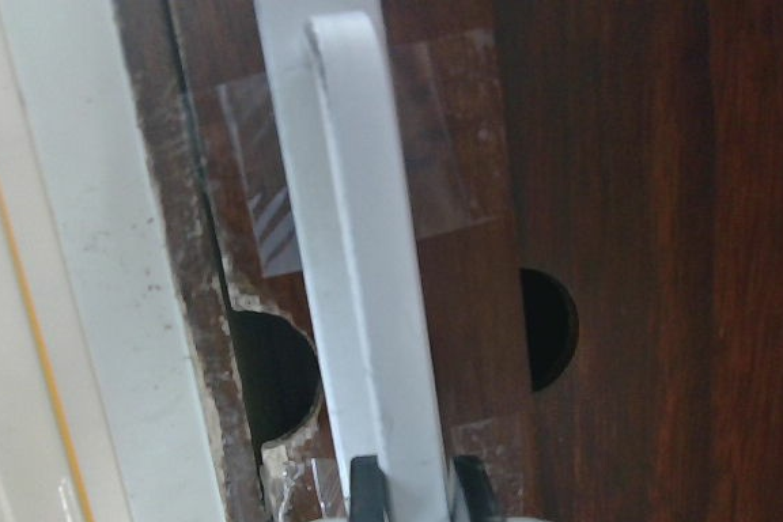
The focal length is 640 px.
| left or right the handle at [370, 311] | left |
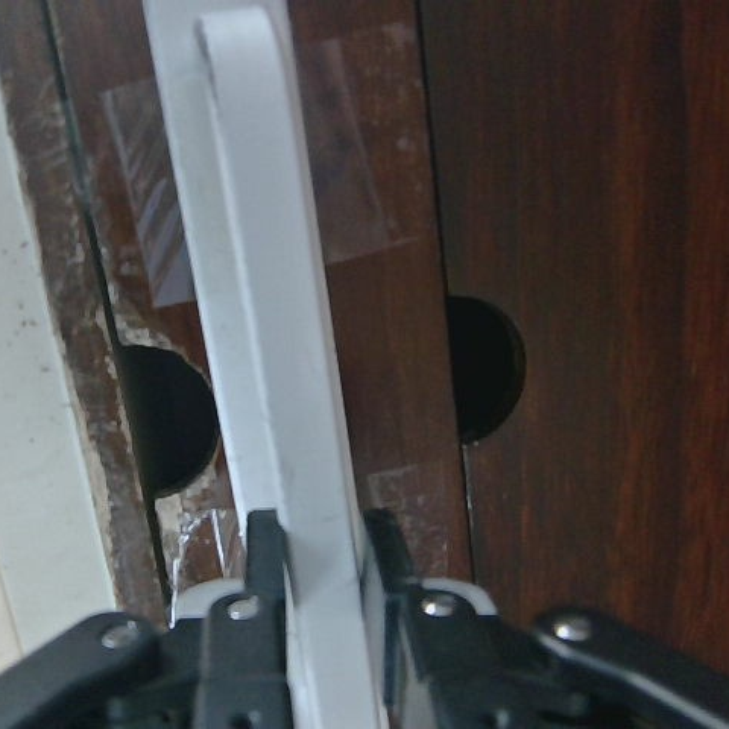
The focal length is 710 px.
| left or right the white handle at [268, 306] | left |
